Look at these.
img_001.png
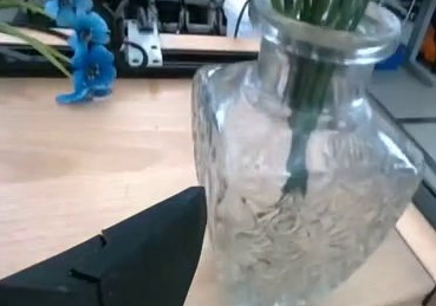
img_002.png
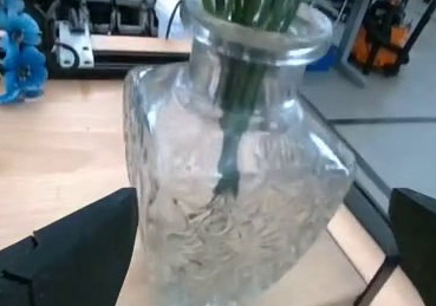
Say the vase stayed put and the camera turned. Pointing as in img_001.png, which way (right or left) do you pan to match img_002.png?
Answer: Right
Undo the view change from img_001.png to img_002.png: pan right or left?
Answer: Left
